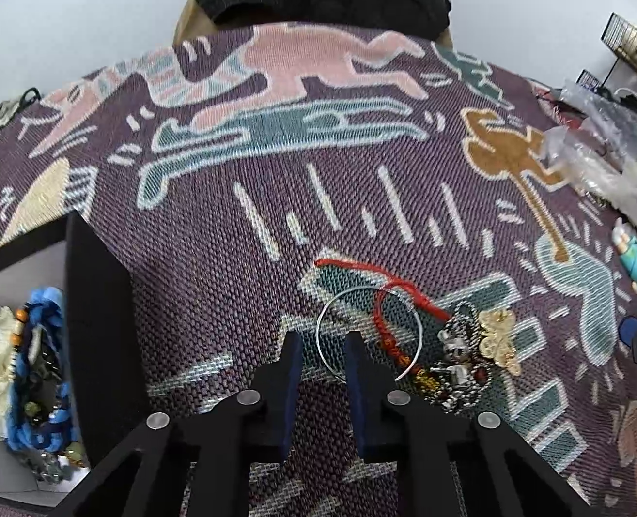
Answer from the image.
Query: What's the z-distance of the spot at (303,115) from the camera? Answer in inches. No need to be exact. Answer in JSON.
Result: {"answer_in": 9}
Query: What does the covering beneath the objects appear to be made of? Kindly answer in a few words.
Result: Woven fabric
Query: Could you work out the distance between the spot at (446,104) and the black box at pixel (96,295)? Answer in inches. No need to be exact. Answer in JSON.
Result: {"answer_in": 13}
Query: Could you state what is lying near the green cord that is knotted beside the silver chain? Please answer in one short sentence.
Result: The cord beside the silver chain is red rather than green, and a thin silver hoop lies near it.
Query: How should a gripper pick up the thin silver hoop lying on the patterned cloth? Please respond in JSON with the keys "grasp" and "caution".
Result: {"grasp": "Pinch the rim lightly between the fingertips and lift slowly.", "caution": "Avoid squeezing hard, as the thin hoop may bend, and check that it is not tangled with the neighbouring cord or chain."}
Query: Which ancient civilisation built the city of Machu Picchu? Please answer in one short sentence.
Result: Machu Picchu was built by the Inca civilisation.
